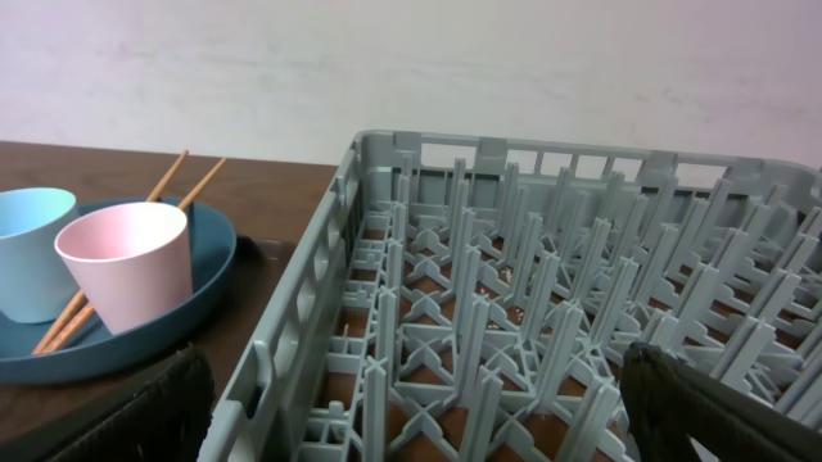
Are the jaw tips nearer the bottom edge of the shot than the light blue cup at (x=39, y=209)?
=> Yes.
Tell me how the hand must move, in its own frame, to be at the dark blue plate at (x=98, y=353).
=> Shift 18.7 cm left, 10.1 cm down and 12.2 cm forward.
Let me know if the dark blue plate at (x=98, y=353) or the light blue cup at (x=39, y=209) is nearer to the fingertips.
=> It's the dark blue plate that's closer.
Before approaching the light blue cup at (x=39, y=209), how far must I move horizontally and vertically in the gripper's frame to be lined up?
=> To center the light blue cup at (x=39, y=209) on the tool axis, the gripper moves 28.1 cm left and 4.6 cm down.
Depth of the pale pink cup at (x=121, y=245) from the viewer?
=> Depth: 30.2 cm.
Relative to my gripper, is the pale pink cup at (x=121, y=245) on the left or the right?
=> For the pale pink cup at (x=121, y=245), it's left.
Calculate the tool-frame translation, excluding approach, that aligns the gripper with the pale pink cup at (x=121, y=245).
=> The sideways and vertical offset from the gripper's axis to the pale pink cup at (x=121, y=245) is 21.1 cm left and 6.6 cm down.
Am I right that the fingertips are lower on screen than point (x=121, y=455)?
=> No.
